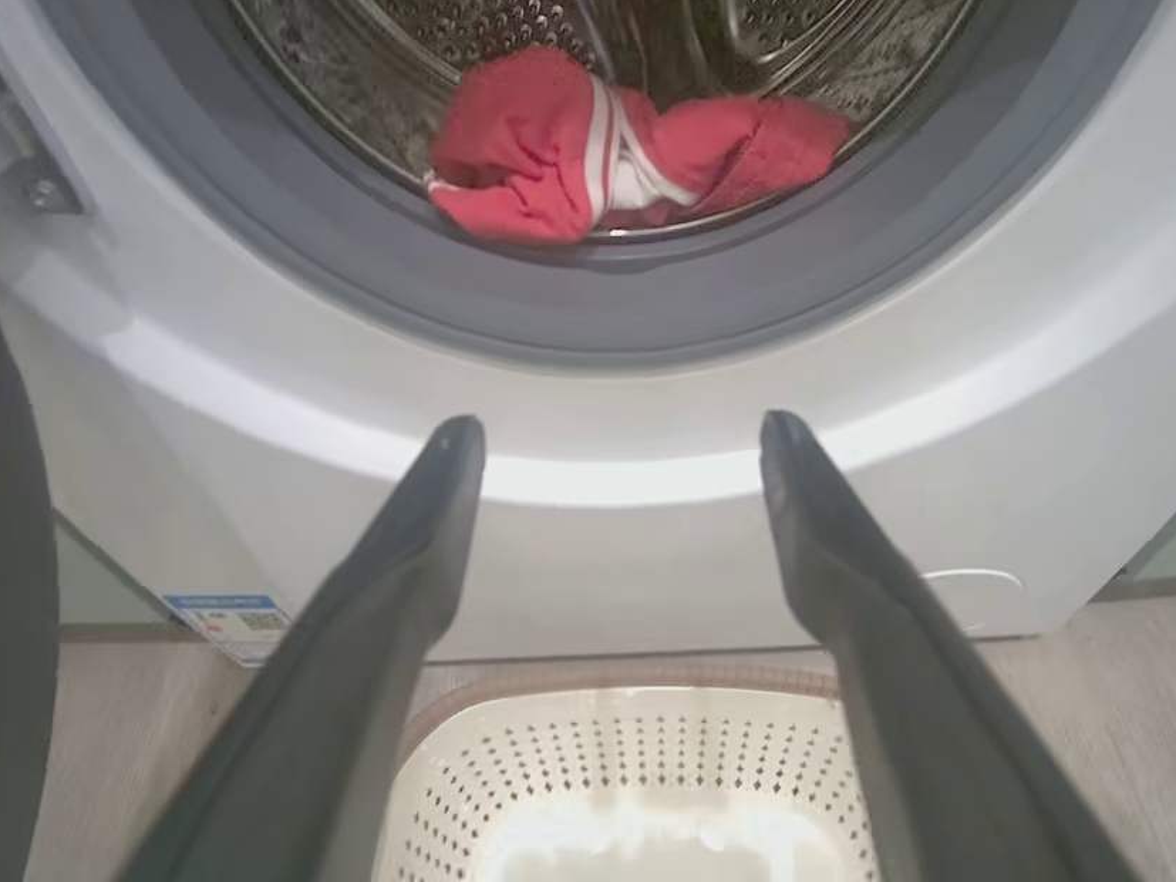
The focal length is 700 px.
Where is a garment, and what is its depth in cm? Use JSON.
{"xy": [559, 154], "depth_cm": 33.5}
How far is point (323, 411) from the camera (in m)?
0.334
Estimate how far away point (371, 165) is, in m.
0.334
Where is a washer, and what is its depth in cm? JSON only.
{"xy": [1051, 289], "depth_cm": 29.4}
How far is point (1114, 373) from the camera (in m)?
0.307
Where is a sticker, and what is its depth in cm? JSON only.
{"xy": [236, 620], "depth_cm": 47.3}
